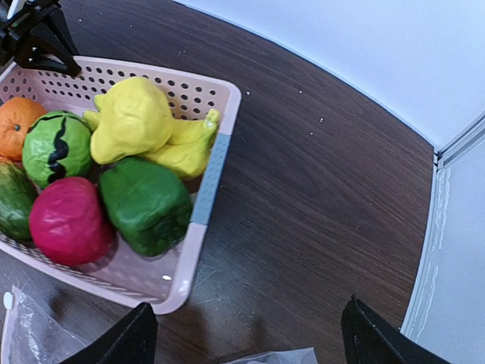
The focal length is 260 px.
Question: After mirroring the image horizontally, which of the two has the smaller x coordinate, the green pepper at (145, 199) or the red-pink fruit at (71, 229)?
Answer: the green pepper

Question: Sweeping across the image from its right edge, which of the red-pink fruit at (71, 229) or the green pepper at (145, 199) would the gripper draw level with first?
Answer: the green pepper

